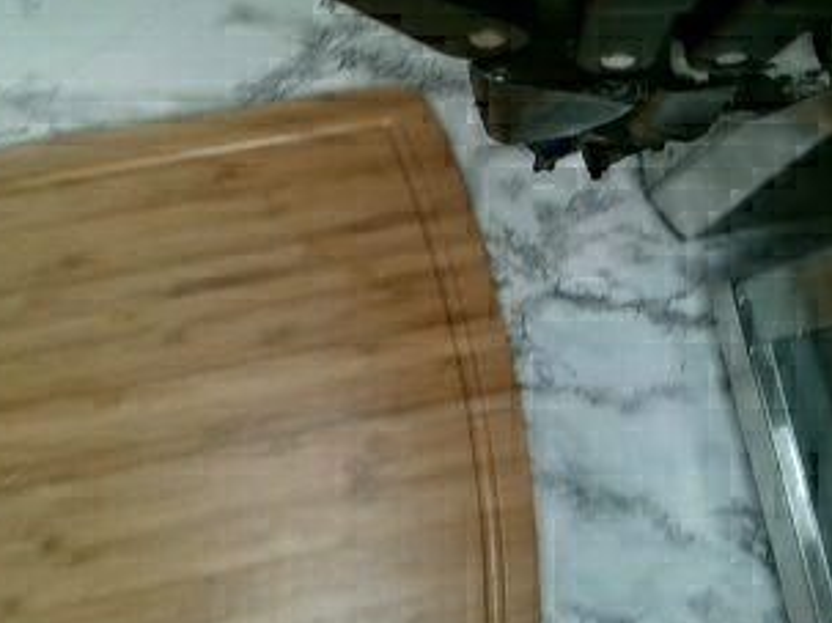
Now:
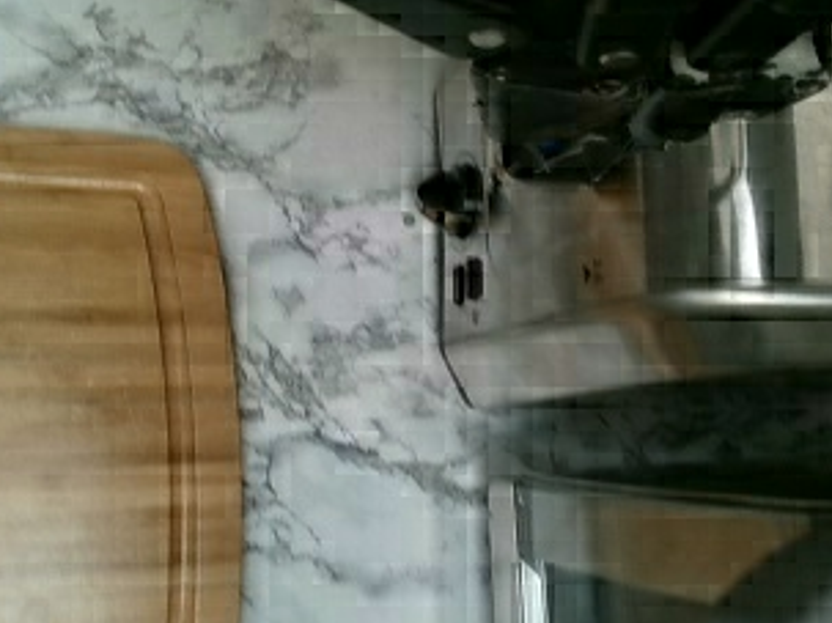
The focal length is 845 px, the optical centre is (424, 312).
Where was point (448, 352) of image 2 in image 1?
[654, 196]
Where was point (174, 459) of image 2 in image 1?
[451, 322]
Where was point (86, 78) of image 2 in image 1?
[331, 52]
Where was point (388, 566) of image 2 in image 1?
[636, 388]
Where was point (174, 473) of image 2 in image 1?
[453, 331]
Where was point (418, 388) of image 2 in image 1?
[634, 238]
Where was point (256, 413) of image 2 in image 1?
[504, 282]
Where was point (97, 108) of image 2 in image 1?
[343, 72]
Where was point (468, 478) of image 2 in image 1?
[693, 307]
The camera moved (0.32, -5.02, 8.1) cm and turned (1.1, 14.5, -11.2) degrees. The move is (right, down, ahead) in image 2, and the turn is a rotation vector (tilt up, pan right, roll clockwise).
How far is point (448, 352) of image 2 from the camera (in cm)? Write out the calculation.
Match in image 1: (654, 196)
Lens distortion: small
With the camera's turn undone = (654, 196) rotated by (-1.1, -14.5, 11.2) degrees = (451, 241)
Disparity in y = 241 − 352 = -111 px
Pixels from centre = 241 − 312 = -71 px
Depth = (focal length × move down − pixels from centre × move ahead) / disparity = (845 × (-5.02) − (-71) × 8.1) / (-111) = (-4241.9 − (-575.1)) / (-111) = -3666.8 / (-111) = 33.0 cm
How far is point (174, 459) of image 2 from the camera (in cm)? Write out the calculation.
Match in image 1: (451, 322)
Lens distortion: small
With the camera's turn undone = (451, 322) rotated by (-1.1, -14.5, 11.2) degrees = (231, 323)
Disparity in y = 323 − 459 = -136 px
Pixels from centre = 323 − 312 = 11 px
Depth = (focal length × move down − pixels from centre × move ahead) / disparity = (845 × (-5.02) − 11 × 8.1) / (-136) = (-4241.9 − 89.1) / (-136) = -4331 / (-136) = 31.8 cm
